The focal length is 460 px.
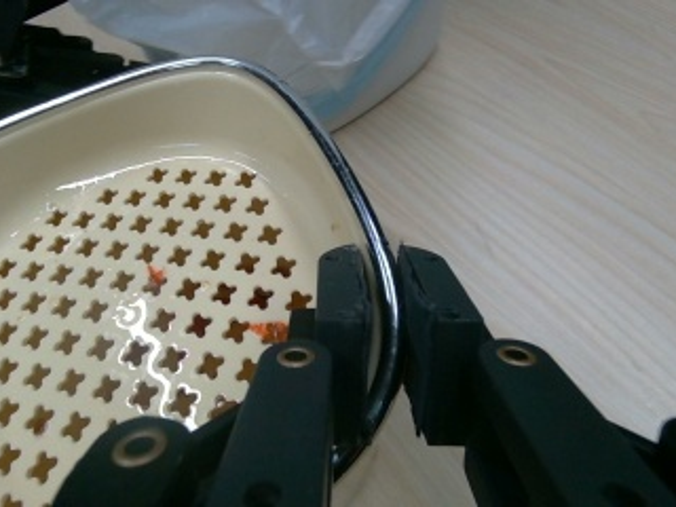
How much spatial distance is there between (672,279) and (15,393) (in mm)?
265

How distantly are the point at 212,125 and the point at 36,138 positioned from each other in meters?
0.05

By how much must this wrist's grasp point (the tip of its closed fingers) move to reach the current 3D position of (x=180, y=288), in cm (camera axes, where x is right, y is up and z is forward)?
(-5.0, -0.3, 0.9)

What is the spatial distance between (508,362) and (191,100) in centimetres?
12.6

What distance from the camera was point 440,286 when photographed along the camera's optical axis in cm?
8.4

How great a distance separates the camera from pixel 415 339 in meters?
0.08

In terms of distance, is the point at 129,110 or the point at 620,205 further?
the point at 620,205

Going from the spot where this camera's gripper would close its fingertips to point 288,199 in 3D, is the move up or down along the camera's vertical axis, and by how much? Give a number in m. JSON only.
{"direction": "up", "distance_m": 0.023}

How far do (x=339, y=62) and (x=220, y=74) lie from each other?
0.342 ft

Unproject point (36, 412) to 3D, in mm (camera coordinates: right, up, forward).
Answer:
(-68, -36, 103)

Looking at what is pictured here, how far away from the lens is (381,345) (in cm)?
8.6

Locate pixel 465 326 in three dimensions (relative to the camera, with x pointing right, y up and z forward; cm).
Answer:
(2.0, -1.2, 7.3)

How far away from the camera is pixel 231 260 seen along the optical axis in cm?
12.5

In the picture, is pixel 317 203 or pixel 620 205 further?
pixel 620 205

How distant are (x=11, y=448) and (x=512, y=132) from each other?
0.28m

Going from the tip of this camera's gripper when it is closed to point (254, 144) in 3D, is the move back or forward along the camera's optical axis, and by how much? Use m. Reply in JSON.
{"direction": "forward", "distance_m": 0.038}

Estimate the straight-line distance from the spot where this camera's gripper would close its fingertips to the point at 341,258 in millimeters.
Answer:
21

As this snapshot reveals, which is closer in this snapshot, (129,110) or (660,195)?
(129,110)

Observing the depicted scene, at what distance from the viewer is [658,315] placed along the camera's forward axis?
0.21 m

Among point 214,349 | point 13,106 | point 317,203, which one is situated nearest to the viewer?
point 214,349

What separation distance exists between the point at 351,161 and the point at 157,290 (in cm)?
18.7

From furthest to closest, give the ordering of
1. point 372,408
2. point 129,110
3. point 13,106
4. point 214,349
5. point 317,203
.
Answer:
point 13,106 → point 129,110 → point 317,203 → point 214,349 → point 372,408

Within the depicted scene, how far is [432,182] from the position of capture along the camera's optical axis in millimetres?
271

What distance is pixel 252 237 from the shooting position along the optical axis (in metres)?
0.13

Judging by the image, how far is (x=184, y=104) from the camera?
5.89 inches

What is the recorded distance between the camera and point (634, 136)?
268mm

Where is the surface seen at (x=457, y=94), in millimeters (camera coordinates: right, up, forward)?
(80, 107, 306)
